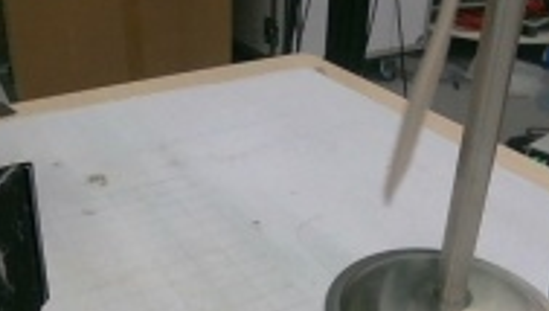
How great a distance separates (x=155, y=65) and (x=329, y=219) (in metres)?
1.84

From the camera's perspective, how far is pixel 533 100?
8.605 ft

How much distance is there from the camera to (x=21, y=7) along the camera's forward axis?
1.99 m

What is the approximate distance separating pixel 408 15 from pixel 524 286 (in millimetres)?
2436

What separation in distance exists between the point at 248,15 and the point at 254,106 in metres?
2.02

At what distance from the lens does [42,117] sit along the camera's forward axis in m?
0.68

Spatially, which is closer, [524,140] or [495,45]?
[495,45]

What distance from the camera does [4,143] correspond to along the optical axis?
0.62 meters

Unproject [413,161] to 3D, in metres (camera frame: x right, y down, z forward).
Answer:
(0.129, 0.006, 0.600)

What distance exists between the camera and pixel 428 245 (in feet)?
1.55

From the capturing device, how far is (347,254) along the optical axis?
461 millimetres

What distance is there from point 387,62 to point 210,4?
0.99 metres

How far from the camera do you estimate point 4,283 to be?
0.263 feet

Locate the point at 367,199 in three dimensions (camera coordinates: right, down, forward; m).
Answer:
(0.077, 0.037, 0.535)

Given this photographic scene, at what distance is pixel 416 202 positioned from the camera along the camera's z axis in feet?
1.74

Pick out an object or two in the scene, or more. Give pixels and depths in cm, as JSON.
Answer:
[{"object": "stand pole", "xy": [495, 68], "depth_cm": 32.5}]

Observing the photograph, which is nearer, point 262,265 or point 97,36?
point 262,265

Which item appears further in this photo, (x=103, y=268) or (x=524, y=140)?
(x=524, y=140)
